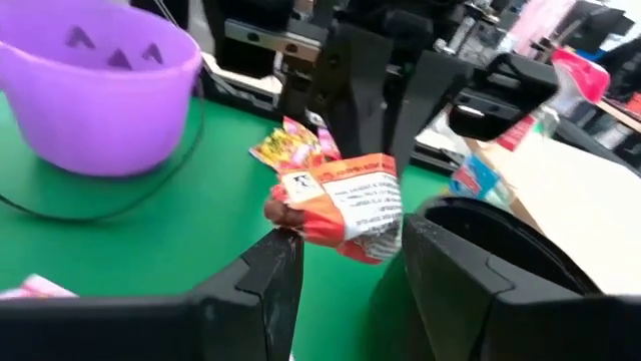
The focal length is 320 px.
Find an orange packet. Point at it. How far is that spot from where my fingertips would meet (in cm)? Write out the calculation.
Where the fingertips would meet: pixel (350, 234), depth ≈ 10.9 cm
Orange packet: pixel (344, 191), depth ≈ 10.5 cm
Ahead = object depth - fingertip depth = 10.5 - 10.9 = -0.4 cm
Right of the fingertips ≈ -0.2 cm
Down from the fingertips ≈ -1.5 cm
Straight-line distance = √(ahead² + right² + down²) = √((-0.4)² + (-0.2)² + (-1.5)²) = 1.6 cm
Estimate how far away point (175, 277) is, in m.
0.29
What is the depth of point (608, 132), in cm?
281.4
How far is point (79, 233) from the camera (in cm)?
29.0
